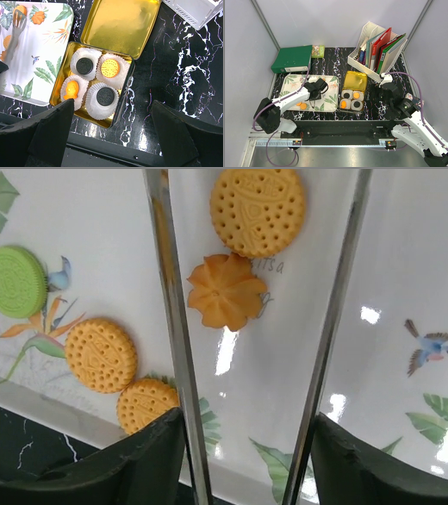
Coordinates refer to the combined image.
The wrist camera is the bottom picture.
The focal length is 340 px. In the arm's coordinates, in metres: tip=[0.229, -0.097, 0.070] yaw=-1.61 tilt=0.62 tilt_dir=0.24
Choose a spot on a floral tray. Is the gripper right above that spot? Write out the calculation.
Floral tray: pixel (423, 260)
Where the gripper would land: (266, 382)
Gap right in the picture ≈ 0.078 m
Gap up in the picture ≈ 0.070 m
Picture right, in the arm's axes = (cos(yaw), sin(yaw)) = (cos(-1.61), sin(-1.61)) = (-0.039, -0.999)
Picture up, in the arm's axes = (-sin(yaw), cos(yaw)) = (0.999, -0.039)
Move = gap right × picture right + gap up × picture up = 0.078 × (-0.039, -0.999) + 0.070 × (0.999, -0.039) = (0.067, -0.081) m
Target = tip + move = (0.229, -0.097) + (0.067, -0.081) = (0.296, -0.178) m
Length of the move = √(0.067² + (-0.081)²) = 0.105 m
Lined up (within 0.02 m)? 0.105 ≥ 0.02, so no
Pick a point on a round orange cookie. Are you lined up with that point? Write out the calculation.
Round orange cookie: pixel (258, 209)
Where the gripper would land: (266, 382)
Gap right in the picture ≈ -0.004 m
Gap up in the picture ≈ 0.093 m
Picture right, in the arm's axes = (cos(yaw), sin(yaw)) = (cos(-1.61), sin(-1.61)) = (-0.039, -0.999)
Picture up, in the arm's axes = (-sin(yaw), cos(yaw)) = (0.999, -0.039)
Move = gap right × picture right + gap up × picture up = -0.004 × (-0.039, -0.999) + 0.093 × (0.999, -0.039) = (0.093, 0.000) m
Target = tip + move = (0.229, -0.097) + (0.093, 0.000) = (0.322, -0.097) m
Length of the move = √(0.093² + 0.000²) = 0.093 m
Lined up (within 0.02 m)? 0.093 ≥ 0.02, so no
